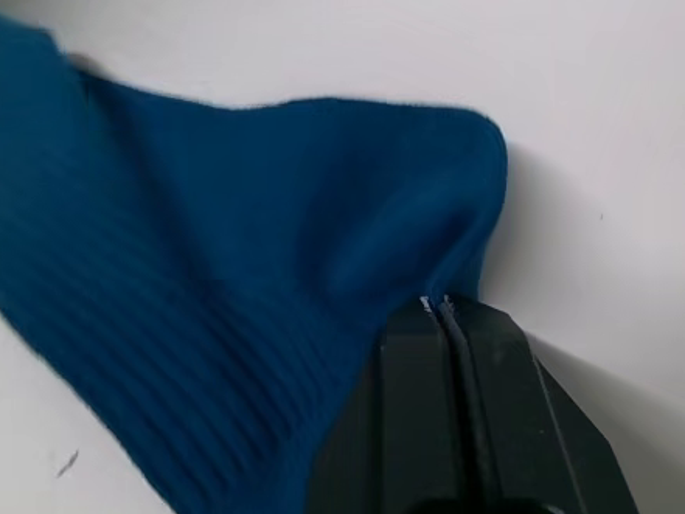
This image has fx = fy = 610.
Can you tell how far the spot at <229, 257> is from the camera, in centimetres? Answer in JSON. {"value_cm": 11.8}
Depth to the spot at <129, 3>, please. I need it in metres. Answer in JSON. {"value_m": 0.182}
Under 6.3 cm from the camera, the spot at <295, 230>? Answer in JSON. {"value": false}
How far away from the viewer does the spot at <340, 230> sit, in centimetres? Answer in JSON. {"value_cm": 11.3}
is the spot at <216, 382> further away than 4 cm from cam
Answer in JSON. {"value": true}
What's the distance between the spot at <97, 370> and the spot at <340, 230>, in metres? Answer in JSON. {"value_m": 0.053}
